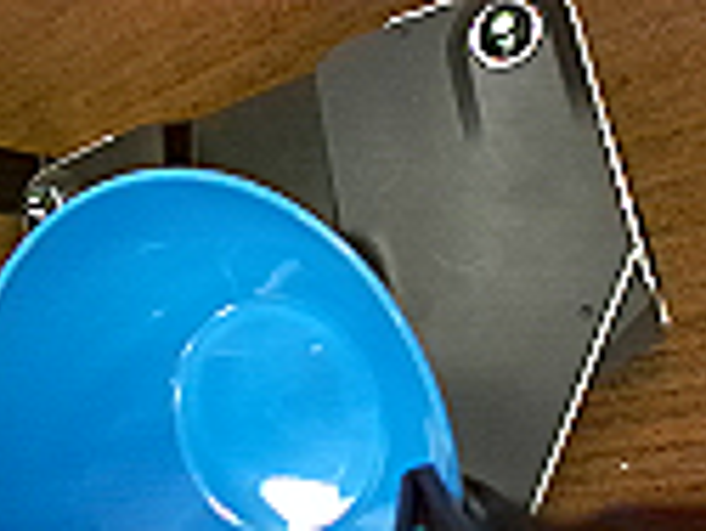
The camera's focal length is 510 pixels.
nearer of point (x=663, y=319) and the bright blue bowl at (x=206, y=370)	The bright blue bowl at (x=206, y=370)
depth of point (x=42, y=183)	0.617 meters
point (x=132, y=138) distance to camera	0.590 meters
